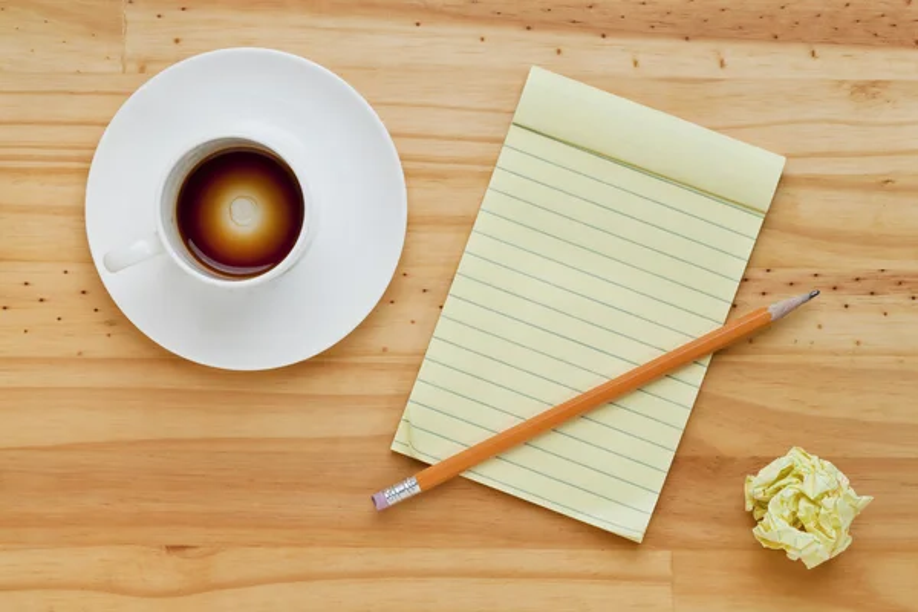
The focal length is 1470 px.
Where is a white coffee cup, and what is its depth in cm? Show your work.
Pixel: (170, 216)
Endpoints: (106, 268), (302, 162)
Apparent size = sqrt((302 - 106)^2 + (268 - 162)^2) = 223 px
Actual size ≈ 8.1 cm
Distance = focal length * actual size / apparent size = 1470 * 8.1 / 223 = 53.4 cm
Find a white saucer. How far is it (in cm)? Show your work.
Pixel: (331, 178)
Endpoints: (199, 55), (306, 358)
Apparent size = sqrt((306 - 199)^2 + (358 - 55)^2) = 321 px
Actual size ≈ 12.1 cm
Distance = focal length * actual size / apparent size = 1470 * 12.1 / 321 = 55.4 cm
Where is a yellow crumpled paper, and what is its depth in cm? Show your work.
Pixel: (804, 507)
Endpoints: (758, 473), (849, 542)
Apparent size = sqrt((849 - 758)^2 + (542 - 473)^2) = 114 px
Actual size ≈ 4.5 cm
Distance = focal length * actual size / apparent size = 1470 * 4.5 / 114 = 58.0 cm
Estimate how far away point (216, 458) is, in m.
0.577
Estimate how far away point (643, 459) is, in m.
0.580
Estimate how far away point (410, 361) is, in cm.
57.8
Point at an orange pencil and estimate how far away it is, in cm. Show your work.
Pixel: (586, 401)
Endpoints: (375, 505), (816, 291)
Apparent size = sqrt((816 - 375)^2 + (505 - 291)^2) = 490 px
Actual size ≈ 19.1 cm
Distance = focal length * actual size / apparent size = 1470 * 19.1 / 490 = 57.3 cm
